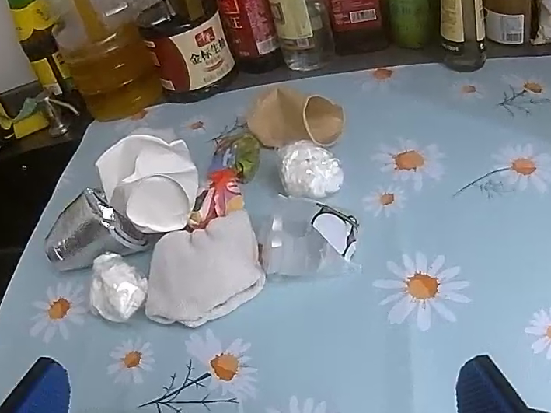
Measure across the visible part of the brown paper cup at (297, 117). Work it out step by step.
Real size ≈ 9.7 cm
Endpoints: (245, 117), (343, 117)
Size in the image = 343 − 245 = 98 px
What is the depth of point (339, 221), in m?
0.345
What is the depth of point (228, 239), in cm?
35.0
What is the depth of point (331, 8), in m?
0.513
